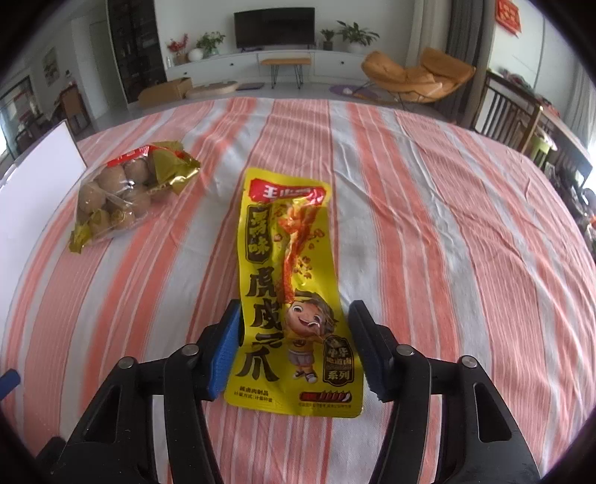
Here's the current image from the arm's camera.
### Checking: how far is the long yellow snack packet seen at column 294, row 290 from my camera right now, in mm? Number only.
114

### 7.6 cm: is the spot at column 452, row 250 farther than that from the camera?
Yes.

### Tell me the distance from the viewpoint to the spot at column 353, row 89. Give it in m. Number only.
1.750

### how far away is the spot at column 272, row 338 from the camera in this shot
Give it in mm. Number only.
101

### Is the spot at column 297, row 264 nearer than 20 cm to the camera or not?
Yes.

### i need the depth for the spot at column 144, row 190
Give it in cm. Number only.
13.8

